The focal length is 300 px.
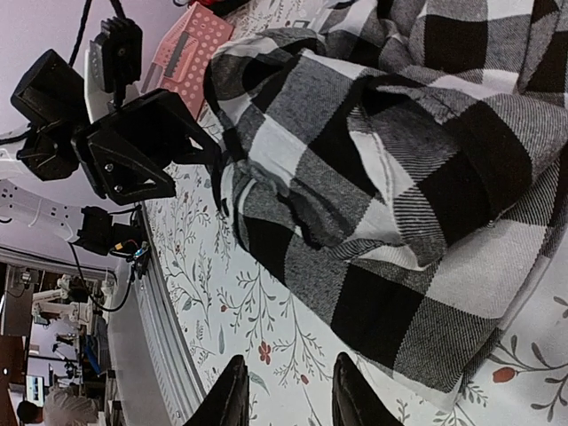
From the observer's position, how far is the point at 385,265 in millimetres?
125

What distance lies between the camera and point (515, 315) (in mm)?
101

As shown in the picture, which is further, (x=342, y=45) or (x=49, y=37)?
(x=49, y=37)

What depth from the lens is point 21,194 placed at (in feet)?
1.292

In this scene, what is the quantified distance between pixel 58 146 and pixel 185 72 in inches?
9.73

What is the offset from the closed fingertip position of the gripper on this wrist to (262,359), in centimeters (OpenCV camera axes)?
(-2.0, 6.8, 13.2)

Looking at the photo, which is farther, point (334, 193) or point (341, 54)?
point (341, 54)

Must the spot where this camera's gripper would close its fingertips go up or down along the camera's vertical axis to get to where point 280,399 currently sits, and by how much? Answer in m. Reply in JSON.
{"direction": "down", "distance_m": 0.091}

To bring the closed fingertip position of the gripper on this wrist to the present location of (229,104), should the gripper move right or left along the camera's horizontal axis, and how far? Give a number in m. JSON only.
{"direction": "left", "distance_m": 0.040}

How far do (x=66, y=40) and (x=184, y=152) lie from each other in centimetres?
60.1

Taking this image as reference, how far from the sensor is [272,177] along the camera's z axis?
6.33 inches

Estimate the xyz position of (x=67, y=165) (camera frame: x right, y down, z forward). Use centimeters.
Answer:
(-24.6, -5.2, 27.8)

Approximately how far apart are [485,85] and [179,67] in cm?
43.4

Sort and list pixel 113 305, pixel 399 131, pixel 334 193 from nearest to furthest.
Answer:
1. pixel 399 131
2. pixel 334 193
3. pixel 113 305

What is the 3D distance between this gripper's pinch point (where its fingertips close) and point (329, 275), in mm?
58

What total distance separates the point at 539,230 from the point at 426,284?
0.168 feet

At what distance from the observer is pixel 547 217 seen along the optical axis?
0.082 metres

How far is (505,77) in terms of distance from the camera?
0.108 metres

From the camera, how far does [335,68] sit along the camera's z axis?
0.138 meters

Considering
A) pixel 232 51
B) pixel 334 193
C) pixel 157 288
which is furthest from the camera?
pixel 157 288

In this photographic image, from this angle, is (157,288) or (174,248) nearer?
(174,248)

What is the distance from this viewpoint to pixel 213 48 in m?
0.444

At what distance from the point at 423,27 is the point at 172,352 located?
0.451 meters

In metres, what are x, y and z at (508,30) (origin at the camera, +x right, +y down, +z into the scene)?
(0.119, -0.096, 0.110)

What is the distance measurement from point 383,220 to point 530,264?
0.206 feet

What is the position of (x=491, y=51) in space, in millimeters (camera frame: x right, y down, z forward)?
(106, -82, 115)

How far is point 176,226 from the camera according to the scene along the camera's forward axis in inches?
17.30
